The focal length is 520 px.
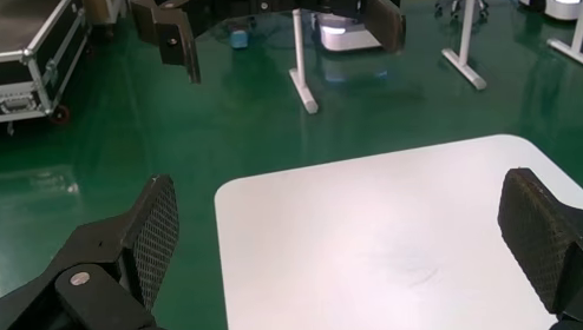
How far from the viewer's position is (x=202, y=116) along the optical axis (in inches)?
108.86

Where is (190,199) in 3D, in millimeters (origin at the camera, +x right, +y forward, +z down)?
(-423, 2180, 146)

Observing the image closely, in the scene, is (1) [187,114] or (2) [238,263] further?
(1) [187,114]

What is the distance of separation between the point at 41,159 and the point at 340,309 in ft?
7.412

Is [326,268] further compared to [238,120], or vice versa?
[238,120]

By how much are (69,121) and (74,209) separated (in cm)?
81.8

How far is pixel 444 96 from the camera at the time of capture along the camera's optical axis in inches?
109.34

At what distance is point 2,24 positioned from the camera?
264.0 centimetres

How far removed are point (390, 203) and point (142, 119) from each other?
219.9cm

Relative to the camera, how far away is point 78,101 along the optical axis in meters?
3.006

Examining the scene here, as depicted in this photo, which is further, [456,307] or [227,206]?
[227,206]

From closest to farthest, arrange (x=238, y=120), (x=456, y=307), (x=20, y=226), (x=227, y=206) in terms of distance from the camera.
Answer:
(x=456, y=307), (x=227, y=206), (x=20, y=226), (x=238, y=120)

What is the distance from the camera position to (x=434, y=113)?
2.625 meters

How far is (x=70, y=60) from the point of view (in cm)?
285.3

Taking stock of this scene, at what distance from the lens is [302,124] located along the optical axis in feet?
8.603

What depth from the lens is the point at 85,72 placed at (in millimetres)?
3351

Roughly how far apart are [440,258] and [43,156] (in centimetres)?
232.1

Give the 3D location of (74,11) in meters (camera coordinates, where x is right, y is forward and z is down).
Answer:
(-1.296, 3.097, -0.924)

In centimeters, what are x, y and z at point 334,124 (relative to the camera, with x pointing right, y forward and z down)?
(21.9, 260.2, -20.6)

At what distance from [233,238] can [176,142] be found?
1874 millimetres

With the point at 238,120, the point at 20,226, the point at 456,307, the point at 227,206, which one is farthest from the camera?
the point at 238,120

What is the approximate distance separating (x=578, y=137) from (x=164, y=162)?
76.31 inches

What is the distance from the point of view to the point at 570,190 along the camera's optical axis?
2.647ft
